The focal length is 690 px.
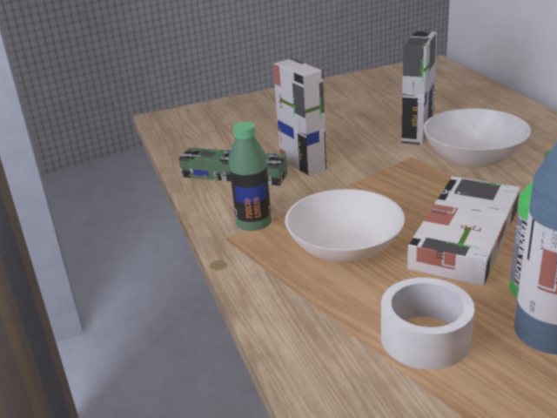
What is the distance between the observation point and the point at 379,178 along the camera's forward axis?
3.602 feet

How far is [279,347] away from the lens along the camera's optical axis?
76.9 centimetres

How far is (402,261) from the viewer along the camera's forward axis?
89.5 centimetres

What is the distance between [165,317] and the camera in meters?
2.086

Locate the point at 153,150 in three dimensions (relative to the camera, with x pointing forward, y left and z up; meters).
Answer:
(1.255, 0.230, 0.108)

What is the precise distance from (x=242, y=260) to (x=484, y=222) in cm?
32.0

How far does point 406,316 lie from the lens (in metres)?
0.793

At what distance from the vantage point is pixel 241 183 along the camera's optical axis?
94.9 cm

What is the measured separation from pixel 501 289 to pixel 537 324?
11.1 cm

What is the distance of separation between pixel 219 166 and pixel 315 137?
0.163 metres

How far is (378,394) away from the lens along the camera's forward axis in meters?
0.698

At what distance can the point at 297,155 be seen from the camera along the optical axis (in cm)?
112.9

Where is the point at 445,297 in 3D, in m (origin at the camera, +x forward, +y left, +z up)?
(0.771, -0.186, -0.098)

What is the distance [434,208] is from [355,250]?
0.509 feet

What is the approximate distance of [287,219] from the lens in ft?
3.012

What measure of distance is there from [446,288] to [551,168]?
0.597ft

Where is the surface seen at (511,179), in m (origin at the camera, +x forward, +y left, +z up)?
(1.064, -0.357, 0.045)
